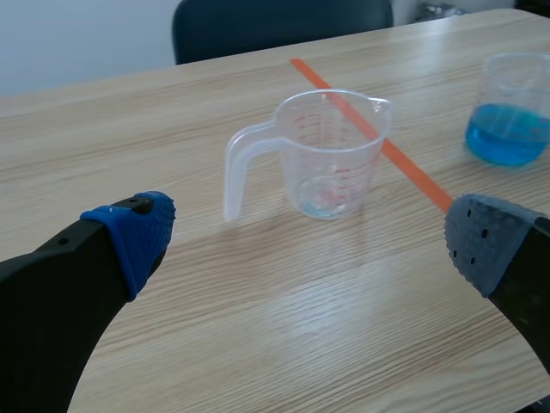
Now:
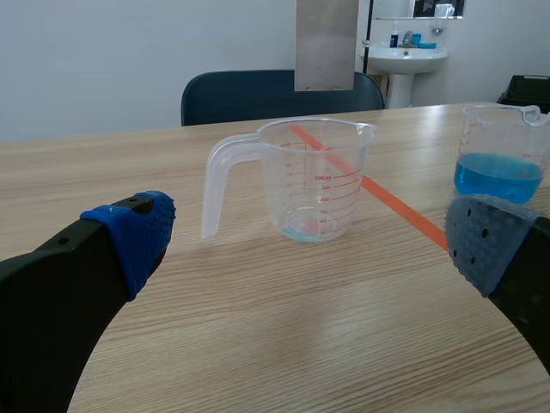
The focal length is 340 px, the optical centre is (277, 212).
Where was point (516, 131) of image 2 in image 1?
[536, 93]
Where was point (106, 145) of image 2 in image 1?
[104, 99]
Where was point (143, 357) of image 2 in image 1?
[197, 347]
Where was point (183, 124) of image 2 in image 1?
[177, 61]
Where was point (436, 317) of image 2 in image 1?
[441, 295]
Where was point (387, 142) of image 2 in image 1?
[397, 78]
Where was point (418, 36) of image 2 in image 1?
out of view
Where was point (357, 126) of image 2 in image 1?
[374, 102]
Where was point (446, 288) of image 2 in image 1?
[451, 264]
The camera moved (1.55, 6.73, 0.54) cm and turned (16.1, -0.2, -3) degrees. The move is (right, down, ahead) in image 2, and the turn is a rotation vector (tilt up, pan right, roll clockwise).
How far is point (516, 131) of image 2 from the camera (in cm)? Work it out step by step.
Same point in image 1: (536, 93)
Lens distortion: small
Corrected for the turn = (536, 93) rotated by (-16.1, 0.2, 3) degrees = (528, 206)
Parallax in y = 206 - 131 = 75 px
Pixels from centre = 206 - 212 = -6 px
Depth = (focal length * move down - pixels from centre * move ahead) / parallax = (340 * 6.73 - (-6) * 0.54) / 75 = (2288.2 - (-3.24)) / 75 = 2291.44 / 75 = 30.6 cm
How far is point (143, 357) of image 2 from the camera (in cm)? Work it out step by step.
Same point in image 1: (197, 347)
Lens distortion: small
Corrected for the turn = (197, 347) rotated by (-16.1, 0.2, 3) degrees = (174, 469)
Parallax in y = 469 - 357 = 112 px
Pixels from centre = 469 - 212 = 257 px
Depth = (focal length * move down - pixels from centre * move ahead) / parallax = (340 * 6.73 - 257 * 0.54) / 112 = (2288.2 - 138.78) / 112 = 2149.42 / 112 = 19.2 cm
